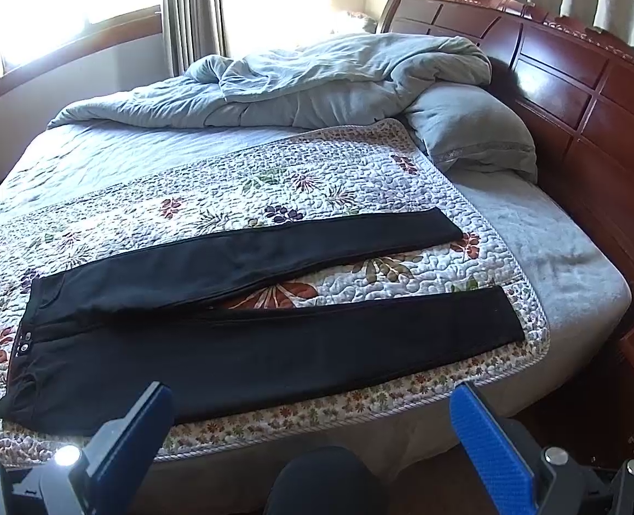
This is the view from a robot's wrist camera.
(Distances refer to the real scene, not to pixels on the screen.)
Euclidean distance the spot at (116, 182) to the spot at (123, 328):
0.62 meters
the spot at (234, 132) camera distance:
1.08 meters
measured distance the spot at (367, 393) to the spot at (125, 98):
1.55 meters
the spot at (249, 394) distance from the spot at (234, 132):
0.93 meters
